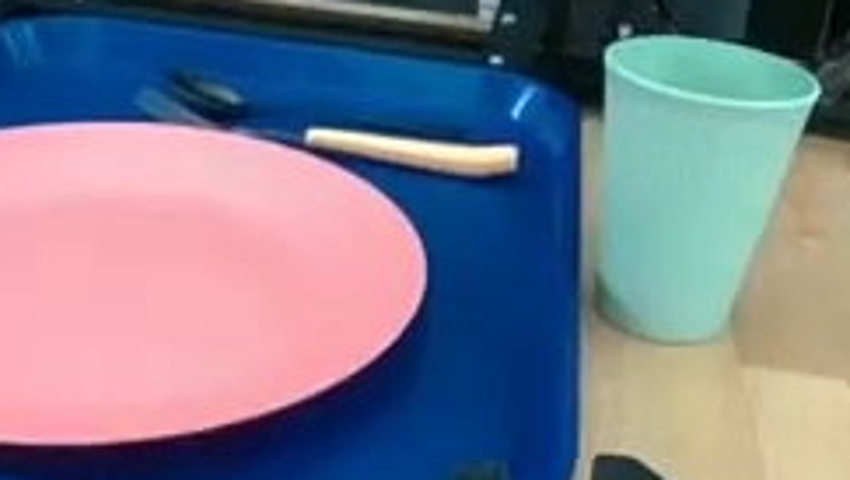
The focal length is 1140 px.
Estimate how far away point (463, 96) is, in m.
0.688
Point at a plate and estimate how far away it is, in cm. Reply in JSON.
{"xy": [50, 285], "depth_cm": 45.2}
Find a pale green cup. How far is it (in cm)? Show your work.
Position in the image: (662, 268)
Edges: (703, 336), (714, 42)
Apparent size = √((714 − 703)² + (336 − 42)²) = 294 px
True size ≈ 12.5 cm
Distance from the camera = focal length × true size ÷ apparent size = 1140 × 12.5 ÷ 294 = 48.5 cm
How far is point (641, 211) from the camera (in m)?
0.451
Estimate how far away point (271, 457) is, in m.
0.380
